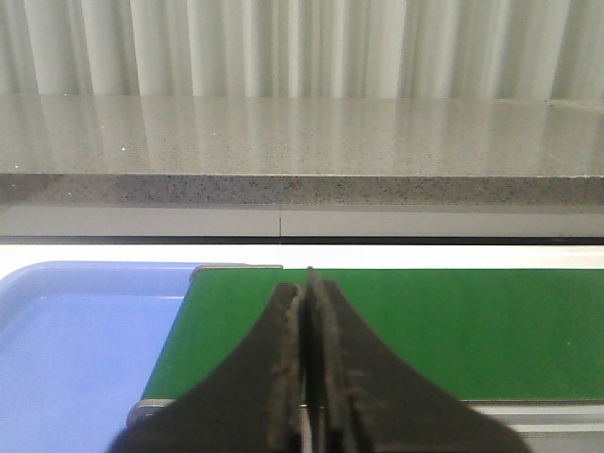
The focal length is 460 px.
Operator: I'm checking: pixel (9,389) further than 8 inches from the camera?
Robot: Yes
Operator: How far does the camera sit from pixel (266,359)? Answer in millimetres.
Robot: 81 millimetres
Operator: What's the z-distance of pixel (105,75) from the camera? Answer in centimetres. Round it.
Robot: 104 centimetres
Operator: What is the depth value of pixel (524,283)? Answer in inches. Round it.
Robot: 15 inches
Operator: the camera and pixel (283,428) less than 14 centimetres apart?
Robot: Yes
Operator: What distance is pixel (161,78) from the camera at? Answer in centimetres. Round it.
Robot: 105 centimetres
